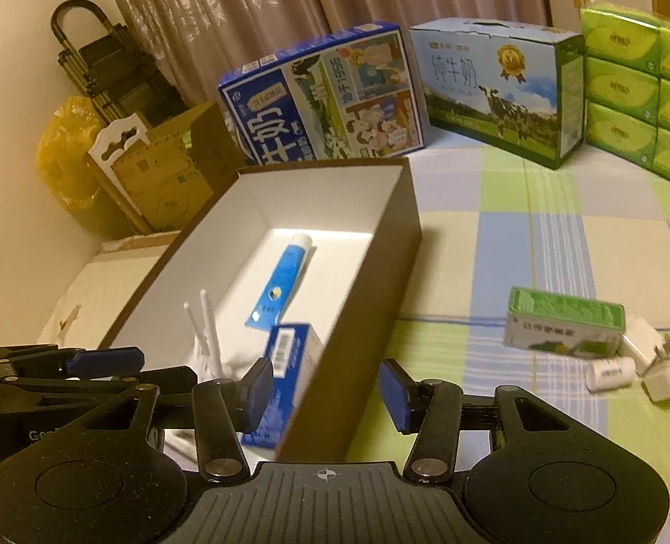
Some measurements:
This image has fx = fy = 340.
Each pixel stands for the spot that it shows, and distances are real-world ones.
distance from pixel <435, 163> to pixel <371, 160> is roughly twenty-one centimetres
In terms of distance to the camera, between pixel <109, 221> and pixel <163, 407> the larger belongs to pixel <109, 221>.
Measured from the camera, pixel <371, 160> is thirty-eight centimetres away.
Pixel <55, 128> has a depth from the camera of ninety-nine centimetres.
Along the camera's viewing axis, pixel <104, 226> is one hundred thirty-four centimetres out.
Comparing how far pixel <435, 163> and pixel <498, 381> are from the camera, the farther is pixel <435, 163>.
